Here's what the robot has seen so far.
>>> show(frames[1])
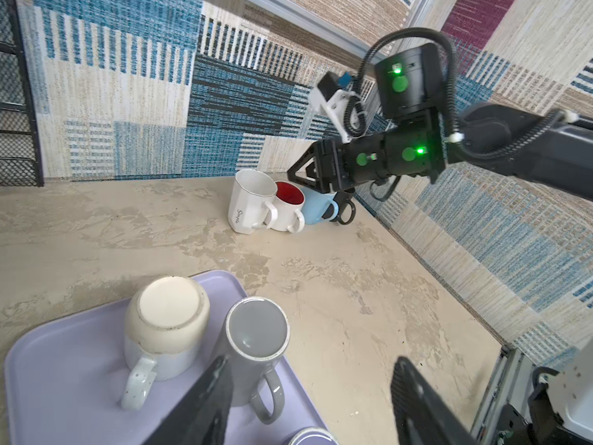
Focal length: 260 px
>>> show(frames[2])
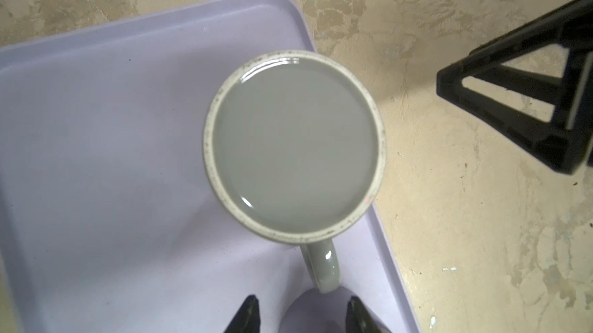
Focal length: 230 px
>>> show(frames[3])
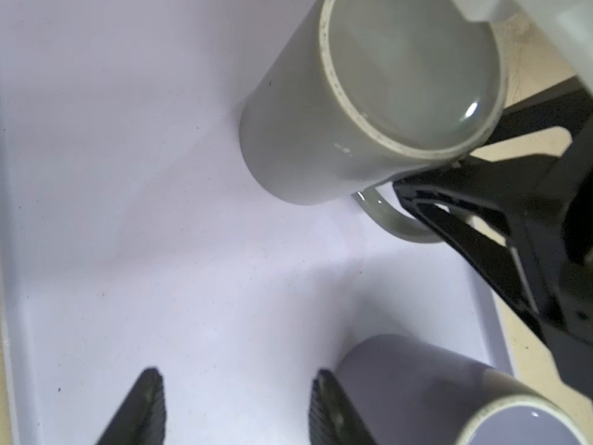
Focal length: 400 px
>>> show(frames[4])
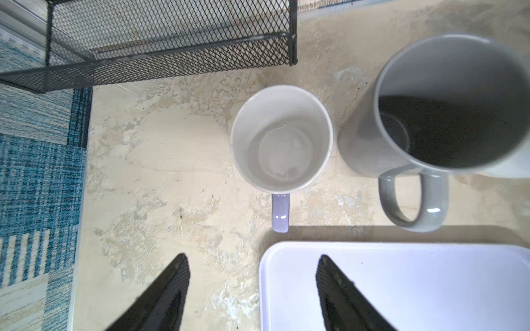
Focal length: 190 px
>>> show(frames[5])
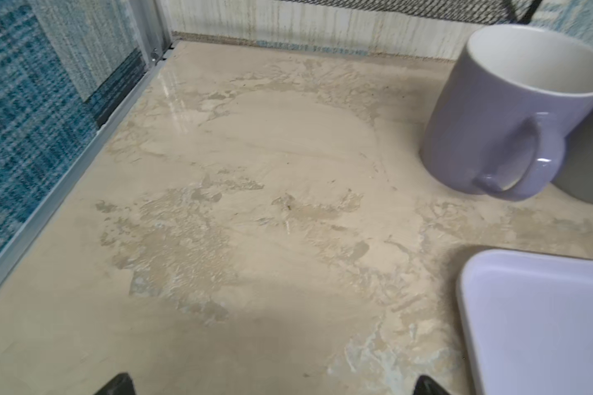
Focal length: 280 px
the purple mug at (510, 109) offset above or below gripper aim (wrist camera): Up: 7.4cm
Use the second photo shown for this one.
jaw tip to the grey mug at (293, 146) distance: 6.4cm
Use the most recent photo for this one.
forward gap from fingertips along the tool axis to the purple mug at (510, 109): 12.3cm
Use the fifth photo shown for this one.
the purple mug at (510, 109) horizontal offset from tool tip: Right: 14.8cm
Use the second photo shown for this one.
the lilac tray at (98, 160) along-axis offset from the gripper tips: 10.9cm
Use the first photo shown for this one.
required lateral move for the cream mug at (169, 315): Left
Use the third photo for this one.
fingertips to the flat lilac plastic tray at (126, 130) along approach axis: 15.1cm
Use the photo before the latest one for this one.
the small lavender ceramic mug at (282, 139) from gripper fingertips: 17.1cm
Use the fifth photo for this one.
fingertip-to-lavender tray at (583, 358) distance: 19.2cm
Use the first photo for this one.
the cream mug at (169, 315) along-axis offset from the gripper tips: 15.5cm
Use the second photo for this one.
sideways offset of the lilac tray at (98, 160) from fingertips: Left: 16.2cm
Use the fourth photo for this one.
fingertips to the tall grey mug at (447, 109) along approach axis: 8.3cm
